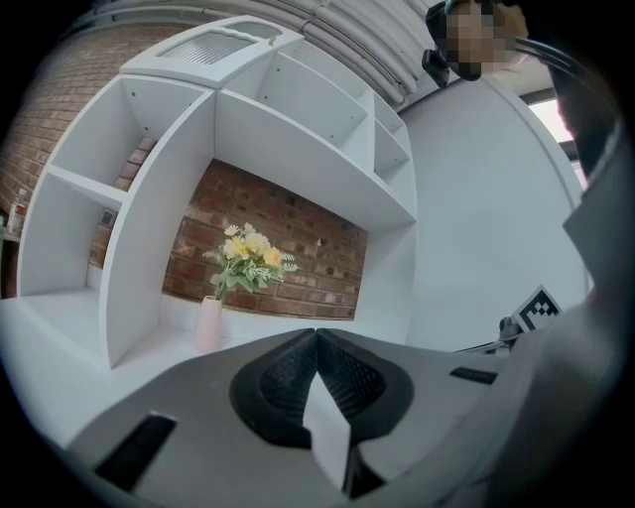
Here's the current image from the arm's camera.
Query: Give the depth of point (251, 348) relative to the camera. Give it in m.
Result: 0.070 metres.
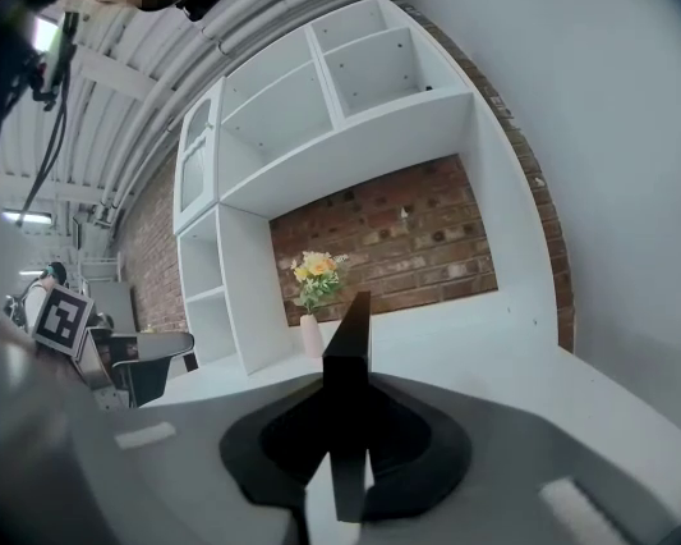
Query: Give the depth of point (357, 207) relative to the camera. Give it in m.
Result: 0.661 metres.
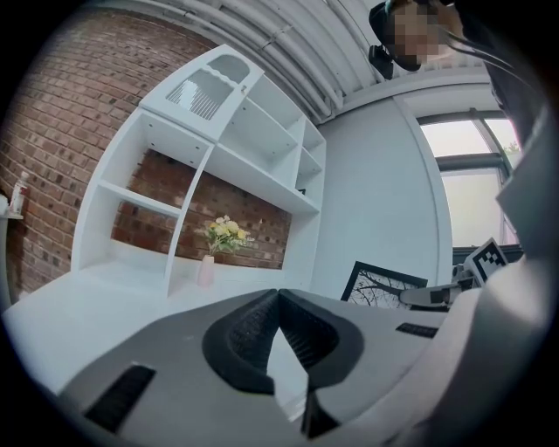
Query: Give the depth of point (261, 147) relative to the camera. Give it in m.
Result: 0.763 metres.
